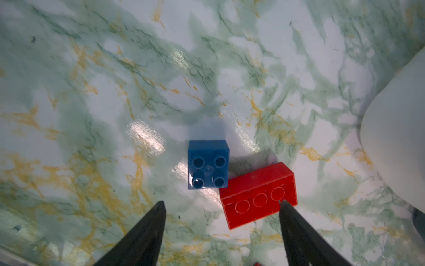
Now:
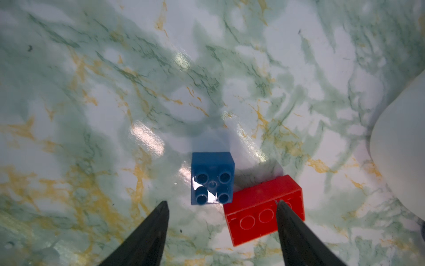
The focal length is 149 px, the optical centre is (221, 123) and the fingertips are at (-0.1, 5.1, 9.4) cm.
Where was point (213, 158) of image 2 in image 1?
[209, 145]
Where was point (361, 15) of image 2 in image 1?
[350, 7]
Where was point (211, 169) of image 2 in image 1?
[206, 154]
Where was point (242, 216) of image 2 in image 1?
[237, 200]
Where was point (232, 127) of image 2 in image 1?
[227, 115]
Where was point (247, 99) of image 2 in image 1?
[241, 88]
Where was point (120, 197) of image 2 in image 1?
[120, 184]
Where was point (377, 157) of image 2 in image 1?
[367, 145]
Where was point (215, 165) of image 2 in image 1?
[210, 151]
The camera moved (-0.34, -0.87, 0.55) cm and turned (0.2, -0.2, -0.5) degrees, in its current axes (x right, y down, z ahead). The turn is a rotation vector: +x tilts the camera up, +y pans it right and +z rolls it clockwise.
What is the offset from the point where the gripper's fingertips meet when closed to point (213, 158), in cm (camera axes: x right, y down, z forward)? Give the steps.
In image 1: (209, 145)
Lens distortion: small
Corrected for the turn = (209, 145) rotated by (-0.2, 0.2, 0.5) degrees = (209, 145)
Shift in y = 145 − 158 = -13 px
Pixels from centre = 145 − 123 = 22 px
Depth = (focal length × move down − pixels from centre × move ahead) / shift = (149 × (-0.87) − 22 × 0.55) / (-13) = (-129.63 − 12.1) / (-13) = -141.73 / (-13) = 10.9 cm
Right of the camera ≈ -0.6 cm
Down from the camera ≈ 2.4 cm
From the fingertips = (right, down, depth) − fingertips = (-0.6, 2.4, 10.9) − (-0.1, 5.1, 9.4) = (-0.5, -2.7, 1.5) cm
Is that point where the fingertips would close? no
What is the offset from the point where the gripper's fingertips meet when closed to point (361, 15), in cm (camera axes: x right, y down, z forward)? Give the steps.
In image 1: (350, 7)
Lens distortion: small
Corrected for the turn = (350, 7) rotated by (-0.2, 0.2, 0.5) degrees = (352, 9)
Shift in x = 352 − 361 = -9 px, too small to triangulate
Estimated depth ≈ 11.8 cm
Right of the camera ≈ 11.1 cm
Down from the camera ≈ -8.1 cm
From the fingertips = (right, down, depth) − fingertips = (11.1, -8.1, 11.8) − (-0.1, 5.1, 9.4) = (11.2, -13.2, 2.4) cm
Is that point where the fingertips would close? no
